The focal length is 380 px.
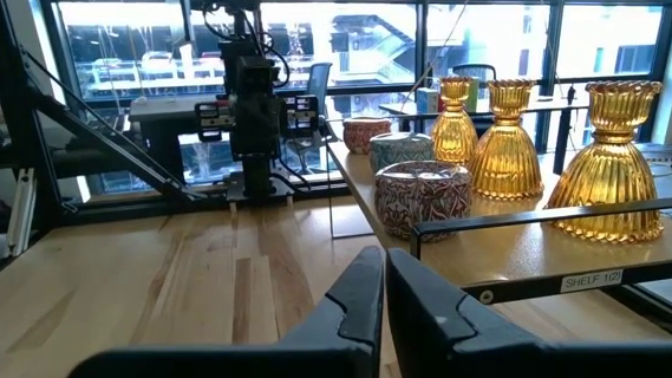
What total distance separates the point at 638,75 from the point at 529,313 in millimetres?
5152

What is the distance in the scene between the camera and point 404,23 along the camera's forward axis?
11.235 feet

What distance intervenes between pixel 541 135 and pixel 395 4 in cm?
190.2

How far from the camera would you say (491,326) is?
0.061 m

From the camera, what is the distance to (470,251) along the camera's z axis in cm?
21.7

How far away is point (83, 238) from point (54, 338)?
283 millimetres

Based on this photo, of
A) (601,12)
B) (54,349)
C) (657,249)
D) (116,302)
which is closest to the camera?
(657,249)

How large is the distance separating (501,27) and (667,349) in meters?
4.158

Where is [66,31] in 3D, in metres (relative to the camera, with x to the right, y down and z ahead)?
(-2.096, -1.229, 3.057)

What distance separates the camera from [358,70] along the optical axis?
347.6 cm

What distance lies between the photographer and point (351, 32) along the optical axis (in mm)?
3392

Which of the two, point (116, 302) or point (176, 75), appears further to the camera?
point (176, 75)

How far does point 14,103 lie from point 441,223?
2.377ft

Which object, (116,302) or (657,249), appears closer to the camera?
(657,249)

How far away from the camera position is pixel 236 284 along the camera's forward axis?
1.577 feet

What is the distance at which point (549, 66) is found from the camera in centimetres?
384.0

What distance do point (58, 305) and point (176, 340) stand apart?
181 mm

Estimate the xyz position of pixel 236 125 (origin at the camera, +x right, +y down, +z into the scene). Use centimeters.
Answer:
(-14.9, -9.6, 58.7)

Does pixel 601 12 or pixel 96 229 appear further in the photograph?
pixel 601 12

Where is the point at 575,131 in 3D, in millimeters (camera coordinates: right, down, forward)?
(2169, -519, 3345)

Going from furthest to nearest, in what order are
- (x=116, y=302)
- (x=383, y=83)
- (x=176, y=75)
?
(x=383, y=83), (x=176, y=75), (x=116, y=302)

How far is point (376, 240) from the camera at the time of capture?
58.1 cm

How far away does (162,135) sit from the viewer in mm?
1059
